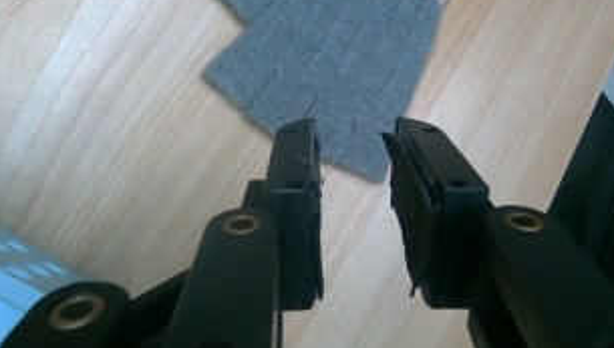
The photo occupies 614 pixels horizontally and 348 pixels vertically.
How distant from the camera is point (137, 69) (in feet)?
0.635

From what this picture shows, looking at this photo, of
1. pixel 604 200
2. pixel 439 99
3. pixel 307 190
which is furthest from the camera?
pixel 604 200

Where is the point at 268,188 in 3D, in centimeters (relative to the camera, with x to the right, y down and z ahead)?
(-0.7, 0.3, 8.3)

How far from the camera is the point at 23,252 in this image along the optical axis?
0.151 m

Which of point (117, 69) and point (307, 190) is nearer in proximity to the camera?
point (307, 190)

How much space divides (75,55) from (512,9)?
0.734ft

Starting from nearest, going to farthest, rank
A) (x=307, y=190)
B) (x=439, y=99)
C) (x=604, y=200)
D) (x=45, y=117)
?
1. (x=307, y=190)
2. (x=45, y=117)
3. (x=439, y=99)
4. (x=604, y=200)

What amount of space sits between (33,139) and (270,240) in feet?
0.505

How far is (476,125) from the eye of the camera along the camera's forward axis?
0.224 meters

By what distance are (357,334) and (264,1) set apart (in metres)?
0.161

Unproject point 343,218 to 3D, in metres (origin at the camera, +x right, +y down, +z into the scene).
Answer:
(0.017, 0.021, 0.204)

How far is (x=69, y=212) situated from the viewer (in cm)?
18.1

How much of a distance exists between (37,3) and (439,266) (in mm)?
198

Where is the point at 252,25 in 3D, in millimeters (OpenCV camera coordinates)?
(-25, -69, 203)

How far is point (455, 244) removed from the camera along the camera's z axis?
0.266 ft

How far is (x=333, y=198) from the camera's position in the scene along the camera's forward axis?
204mm

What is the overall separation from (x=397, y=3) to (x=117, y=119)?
144 millimetres

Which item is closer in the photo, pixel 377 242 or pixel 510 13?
pixel 377 242

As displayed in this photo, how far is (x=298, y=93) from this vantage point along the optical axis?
0.664 feet

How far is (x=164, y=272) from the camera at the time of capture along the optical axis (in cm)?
18.5

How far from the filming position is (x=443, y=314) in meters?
0.208

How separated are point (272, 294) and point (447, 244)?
3.7 cm

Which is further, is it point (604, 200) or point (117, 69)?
point (604, 200)
